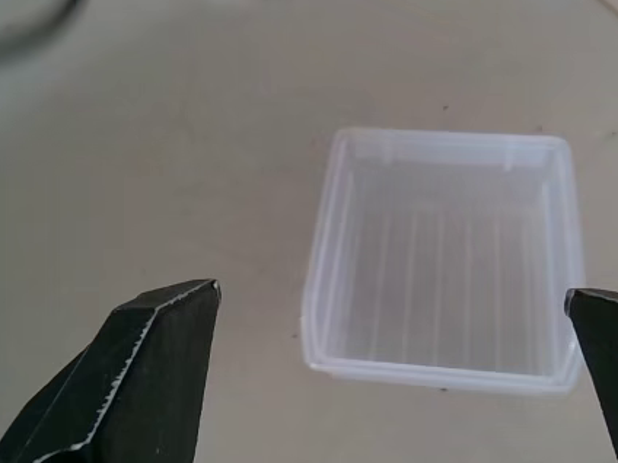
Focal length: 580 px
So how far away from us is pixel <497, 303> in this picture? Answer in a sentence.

Pixel <497, 303> sits 0.249 m from the camera.

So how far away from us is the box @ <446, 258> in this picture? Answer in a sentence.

The box @ <446, 258> sits 0.263 m from the camera.

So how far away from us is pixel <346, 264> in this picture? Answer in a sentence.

Pixel <346, 264> sits 0.270 m from the camera.

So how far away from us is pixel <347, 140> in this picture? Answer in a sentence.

Pixel <347, 140> sits 0.278 m from the camera.

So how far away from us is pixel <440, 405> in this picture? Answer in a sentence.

Pixel <440, 405> sits 0.229 m from the camera.

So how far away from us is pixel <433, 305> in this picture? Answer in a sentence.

Pixel <433, 305> sits 0.251 m from the camera.

